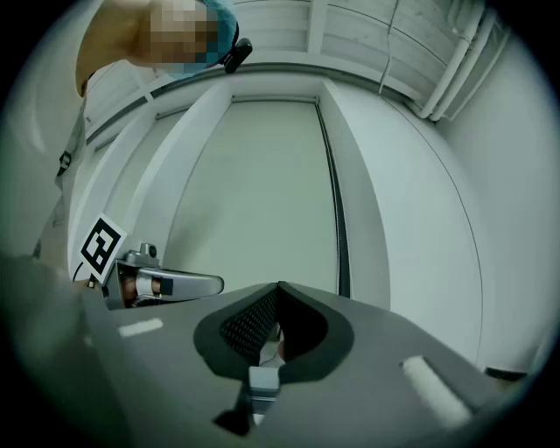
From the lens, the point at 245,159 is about 0.637 m away.
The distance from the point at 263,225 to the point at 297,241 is 0.148 m.
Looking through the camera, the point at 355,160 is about 0.456 m away.
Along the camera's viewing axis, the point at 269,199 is 0.565 m out.
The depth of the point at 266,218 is 0.534 m.
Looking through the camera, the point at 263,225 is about 0.523 m away.
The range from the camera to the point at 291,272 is 0.472 m.
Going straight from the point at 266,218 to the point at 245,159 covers 0.348 m.
